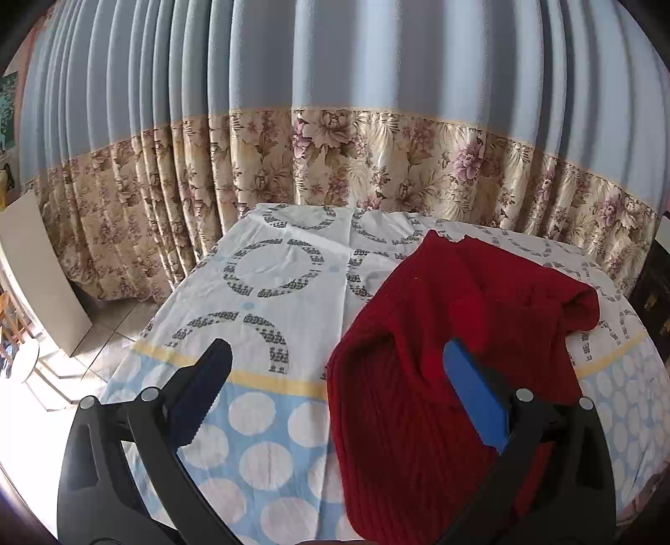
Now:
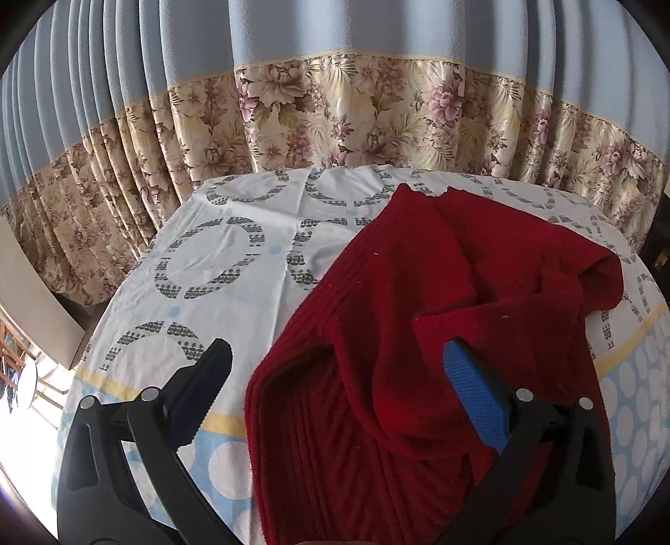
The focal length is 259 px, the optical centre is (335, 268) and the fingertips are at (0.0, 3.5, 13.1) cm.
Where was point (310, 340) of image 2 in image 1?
[375, 330]
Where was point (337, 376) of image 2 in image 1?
[394, 356]
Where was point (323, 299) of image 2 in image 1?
[381, 304]
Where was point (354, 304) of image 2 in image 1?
[404, 308]
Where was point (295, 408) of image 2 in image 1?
[364, 376]
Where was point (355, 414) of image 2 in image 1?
[407, 382]
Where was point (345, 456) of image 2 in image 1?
[401, 409]
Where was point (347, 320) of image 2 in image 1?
[401, 318]
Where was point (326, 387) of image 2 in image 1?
[385, 363]
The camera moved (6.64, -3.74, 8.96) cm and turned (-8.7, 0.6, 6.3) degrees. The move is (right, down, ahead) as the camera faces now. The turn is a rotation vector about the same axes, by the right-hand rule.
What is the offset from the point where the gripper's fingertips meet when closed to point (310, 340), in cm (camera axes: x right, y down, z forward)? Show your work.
Same point in image 1: (375, 330)
Lens distortion: small
Corrected for the turn = (375, 330) rotated by (8.7, -0.6, -6.3) degrees = (376, 285)
Shift in x = 376 - 310 = 66 px
Pixels from centre = 376 - 335 = 41 px
Depth = (focal length × move right - pixels from centre × move ahead) / shift = (259 × 6.64 - 41 × 8.96) / 66 = (1719.76 - 367.36) / 66 = 1352.4 / 66 = 20.5 cm
Right of the camera ≈ -2.1 cm
Down from the camera ≈ 5.9 cm
From the fingertips = (right, down, depth) - fingertips = (-2.1, 5.9, 20.5) - (0.0, 3.5, 13.1) = (-2.1, 2.4, 7.4) cm
Between the fingers? no
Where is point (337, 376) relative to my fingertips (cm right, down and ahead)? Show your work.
Same point in image 1: (394, 356)
Lens distortion: small
Corrected for the turn = (394, 356) rotated by (8.7, -0.6, -6.3) degrees = (396, 307)
Shift in y = 307 - 376 = -69 px
Pixels from centre = 307 - 268 = 39 px
Depth = (focal length × move down - pixels from centre × move ahead) / shift = (259 × (-3.74) - 39 × 8.96) / (-69) = (-968.66 - 349.44) / (-69) = -1318.1 / (-69) = 19.1 cm
Right of the camera ≈ 0.1 cm
Down from the camera ≈ 8.4 cm
From the fingertips = (right, down, depth) - fingertips = (0.1, 8.4, 19.1) - (0.0, 3.5, 13.1) = (0.1, 4.9, 6.0) cm
Between the fingers? no
